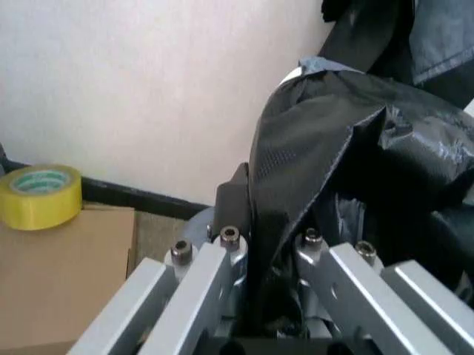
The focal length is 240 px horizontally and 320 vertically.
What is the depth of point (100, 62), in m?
0.359
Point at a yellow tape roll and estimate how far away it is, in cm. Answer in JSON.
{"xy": [40, 195], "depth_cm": 38.8}
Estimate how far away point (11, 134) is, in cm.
43.3
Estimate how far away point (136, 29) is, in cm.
33.5
